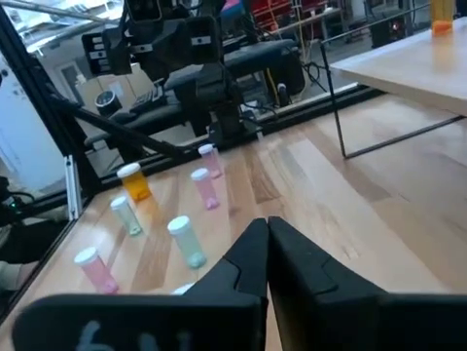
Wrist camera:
Measure the sideways offset of the small pink bottle at (199, 175) from the jaws. Roughly is fine.
69 mm left

Whether the small orange bottle at (442, 18) is to the gripper's right.
yep

would 840 mm of forward travel leave the gripper short of the small pink bottle at (199, 175)
nope

Question for the scene: gripper goes 640 mm ahead in its facing direction — is the small orange bottle at (442, 18) still beyond it?
nope

Where is the white cap at (178, 225) left-right relative to the gripper fingers, and how far? Roughly is fine.
79 mm left

In the wrist camera image, does the gripper need to move up or down to point straight at the small orange bottle at (442, 18)?
up

